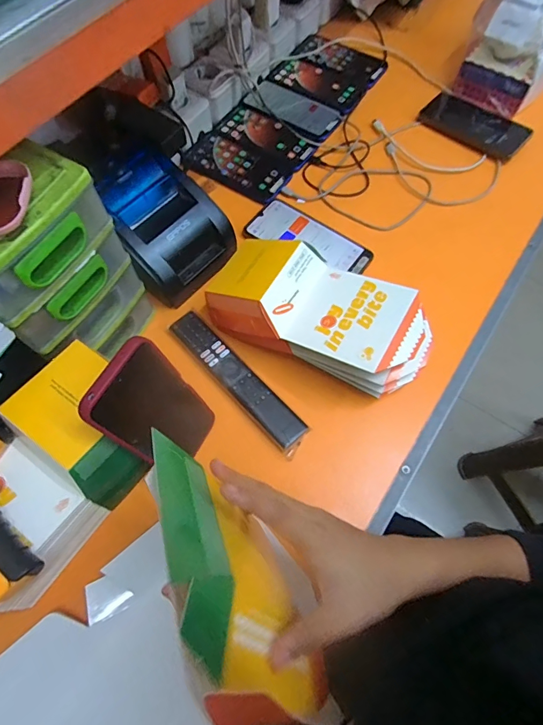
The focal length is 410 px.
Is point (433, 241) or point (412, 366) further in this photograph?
point (433, 241)

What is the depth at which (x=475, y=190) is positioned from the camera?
622mm

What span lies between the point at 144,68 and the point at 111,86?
0.183 ft

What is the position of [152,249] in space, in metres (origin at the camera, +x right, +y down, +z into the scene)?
(-0.136, -0.128, 0.464)

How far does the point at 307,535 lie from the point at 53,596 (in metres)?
0.338

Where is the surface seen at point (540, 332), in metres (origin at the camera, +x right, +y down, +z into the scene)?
(0.967, -0.109, 1.461)

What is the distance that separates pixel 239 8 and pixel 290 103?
0.447ft

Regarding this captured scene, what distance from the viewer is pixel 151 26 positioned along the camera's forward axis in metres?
0.307

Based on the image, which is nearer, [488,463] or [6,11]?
[6,11]

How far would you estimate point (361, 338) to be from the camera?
0.406m

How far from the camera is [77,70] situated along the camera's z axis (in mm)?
279

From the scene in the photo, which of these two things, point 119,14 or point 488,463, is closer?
point 119,14

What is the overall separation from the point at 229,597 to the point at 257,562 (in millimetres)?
55

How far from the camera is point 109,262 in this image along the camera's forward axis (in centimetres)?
39.6

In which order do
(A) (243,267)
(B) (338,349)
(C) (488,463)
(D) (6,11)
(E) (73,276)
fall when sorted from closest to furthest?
(D) (6,11) < (E) (73,276) < (B) (338,349) < (A) (243,267) < (C) (488,463)

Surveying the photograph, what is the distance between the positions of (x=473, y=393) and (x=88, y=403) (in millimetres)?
1401

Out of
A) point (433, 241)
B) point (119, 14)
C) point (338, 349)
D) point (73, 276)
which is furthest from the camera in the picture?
point (433, 241)

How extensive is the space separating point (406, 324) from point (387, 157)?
33.5cm

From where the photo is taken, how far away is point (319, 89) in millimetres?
641

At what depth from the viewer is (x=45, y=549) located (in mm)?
340

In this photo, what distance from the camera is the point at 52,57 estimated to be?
26.3 cm

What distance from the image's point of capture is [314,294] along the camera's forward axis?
1.450 feet

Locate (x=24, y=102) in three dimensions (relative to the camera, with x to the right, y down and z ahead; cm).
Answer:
(-16.0, -16.8, 26.3)
